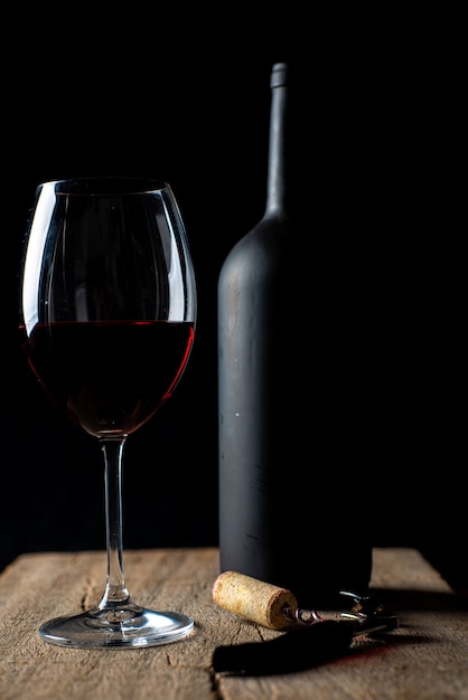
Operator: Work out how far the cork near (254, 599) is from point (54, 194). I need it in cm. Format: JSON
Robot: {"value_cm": 21.3}
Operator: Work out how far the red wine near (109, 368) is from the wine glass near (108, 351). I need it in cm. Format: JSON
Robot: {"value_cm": 0.8}
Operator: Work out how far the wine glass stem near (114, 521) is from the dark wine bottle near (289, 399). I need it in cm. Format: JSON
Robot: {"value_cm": 11.1}
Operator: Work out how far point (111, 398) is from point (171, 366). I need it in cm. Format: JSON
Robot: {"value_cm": 3.3}
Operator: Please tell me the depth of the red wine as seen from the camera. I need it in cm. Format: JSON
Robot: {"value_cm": 71.4}
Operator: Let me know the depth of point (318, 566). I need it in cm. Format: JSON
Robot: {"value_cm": 78.7}
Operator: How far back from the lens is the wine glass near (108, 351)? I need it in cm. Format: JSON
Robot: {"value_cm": 71.1}
